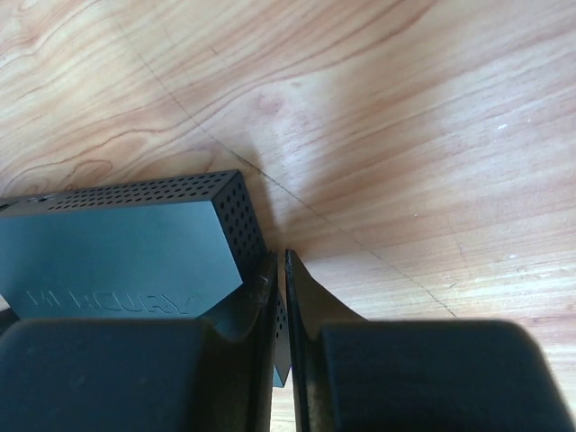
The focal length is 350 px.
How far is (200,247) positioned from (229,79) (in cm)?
6.0

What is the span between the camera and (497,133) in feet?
0.336

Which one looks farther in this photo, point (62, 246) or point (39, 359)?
point (62, 246)

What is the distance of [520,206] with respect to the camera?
111 mm

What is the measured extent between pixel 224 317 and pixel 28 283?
153 millimetres

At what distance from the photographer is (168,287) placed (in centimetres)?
14.5

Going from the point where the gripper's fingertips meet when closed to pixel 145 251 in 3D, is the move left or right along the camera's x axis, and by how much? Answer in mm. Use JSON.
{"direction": "left", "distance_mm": 54}

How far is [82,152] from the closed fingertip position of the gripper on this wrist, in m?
0.102

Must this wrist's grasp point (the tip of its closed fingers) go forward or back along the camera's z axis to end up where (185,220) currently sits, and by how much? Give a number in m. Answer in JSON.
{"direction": "back", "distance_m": 0.025}

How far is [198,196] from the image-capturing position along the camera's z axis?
0.399ft

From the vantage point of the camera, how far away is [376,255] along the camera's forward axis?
5.40 inches

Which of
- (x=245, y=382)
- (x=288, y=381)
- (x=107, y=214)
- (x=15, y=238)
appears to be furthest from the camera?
(x=288, y=381)

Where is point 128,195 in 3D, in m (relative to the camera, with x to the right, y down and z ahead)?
(-0.064, -0.008, 0.142)

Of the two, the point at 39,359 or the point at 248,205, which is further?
the point at 248,205

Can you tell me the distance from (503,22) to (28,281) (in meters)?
0.224

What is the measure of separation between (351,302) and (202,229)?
7.4 cm

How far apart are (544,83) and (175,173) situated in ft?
0.421

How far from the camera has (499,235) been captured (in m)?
0.118

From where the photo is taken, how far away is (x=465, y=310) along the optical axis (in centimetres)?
13.8

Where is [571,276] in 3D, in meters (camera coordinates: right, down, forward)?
(0.099, 0.021, 0.118)

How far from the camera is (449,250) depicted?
0.416 feet

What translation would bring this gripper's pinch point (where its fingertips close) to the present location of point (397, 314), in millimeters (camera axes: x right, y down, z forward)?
(50, 23, 1)

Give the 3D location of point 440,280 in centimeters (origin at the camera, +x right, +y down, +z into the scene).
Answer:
(6.1, 2.6, 13.4)

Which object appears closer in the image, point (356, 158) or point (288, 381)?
point (356, 158)

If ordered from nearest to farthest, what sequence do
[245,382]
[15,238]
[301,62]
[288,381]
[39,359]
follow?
[39,359] → [245,382] → [301,62] → [15,238] → [288,381]

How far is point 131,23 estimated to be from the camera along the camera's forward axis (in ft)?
0.388

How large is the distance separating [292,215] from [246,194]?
0.020 meters
